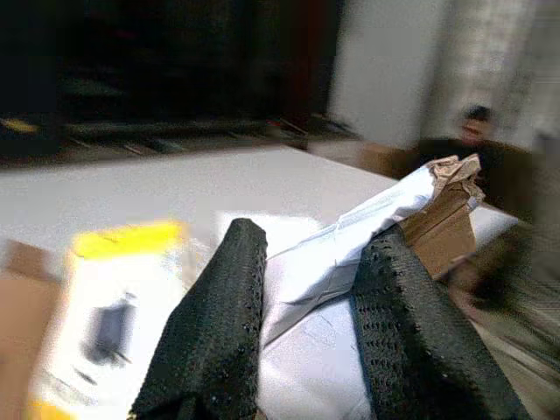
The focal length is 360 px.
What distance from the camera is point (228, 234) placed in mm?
85

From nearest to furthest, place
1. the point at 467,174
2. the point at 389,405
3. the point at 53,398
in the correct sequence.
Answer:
the point at 389,405
the point at 467,174
the point at 53,398

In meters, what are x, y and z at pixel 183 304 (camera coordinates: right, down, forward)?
(-0.018, 0.018, 0.067)

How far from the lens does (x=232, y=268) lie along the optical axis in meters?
0.073

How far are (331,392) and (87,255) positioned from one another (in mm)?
298

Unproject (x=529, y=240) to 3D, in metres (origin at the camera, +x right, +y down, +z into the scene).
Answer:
(0.643, 0.080, 0.902)

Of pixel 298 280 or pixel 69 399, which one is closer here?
pixel 298 280

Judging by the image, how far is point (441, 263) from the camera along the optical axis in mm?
109

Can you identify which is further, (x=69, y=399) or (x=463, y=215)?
(x=69, y=399)

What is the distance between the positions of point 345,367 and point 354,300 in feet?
0.052

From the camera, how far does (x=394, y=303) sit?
0.069 m

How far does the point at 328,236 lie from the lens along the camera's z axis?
0.301 feet

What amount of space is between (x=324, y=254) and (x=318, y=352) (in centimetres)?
2.3

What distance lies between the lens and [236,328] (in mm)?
62

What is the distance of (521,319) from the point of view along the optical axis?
0.908 m

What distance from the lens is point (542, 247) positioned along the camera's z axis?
897mm

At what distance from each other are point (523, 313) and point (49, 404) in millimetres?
1043

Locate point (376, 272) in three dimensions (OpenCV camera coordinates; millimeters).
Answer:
(22, 14, 78)

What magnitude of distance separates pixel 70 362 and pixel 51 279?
12.7cm

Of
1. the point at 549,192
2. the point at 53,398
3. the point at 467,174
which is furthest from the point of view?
the point at 549,192

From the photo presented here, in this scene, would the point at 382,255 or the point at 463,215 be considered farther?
the point at 463,215

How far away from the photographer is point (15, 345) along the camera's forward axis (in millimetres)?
292
